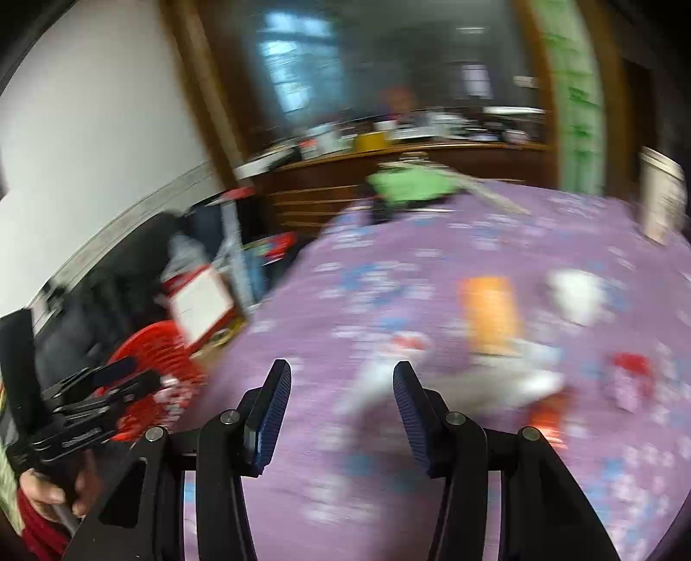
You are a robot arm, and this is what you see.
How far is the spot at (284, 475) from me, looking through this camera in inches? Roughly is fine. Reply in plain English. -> The depth is 7 inches.
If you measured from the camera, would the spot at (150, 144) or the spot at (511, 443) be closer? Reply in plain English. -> The closer one is the spot at (511, 443).
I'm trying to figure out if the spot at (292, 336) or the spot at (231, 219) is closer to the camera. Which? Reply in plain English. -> It's the spot at (292, 336).
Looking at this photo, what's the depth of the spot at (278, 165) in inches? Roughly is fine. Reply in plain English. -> It's about 37 inches away.
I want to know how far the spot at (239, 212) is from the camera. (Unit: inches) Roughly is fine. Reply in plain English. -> It's about 42 inches away.
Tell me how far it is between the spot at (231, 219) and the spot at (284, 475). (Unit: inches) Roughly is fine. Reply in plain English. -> Best guess: 41 inches.
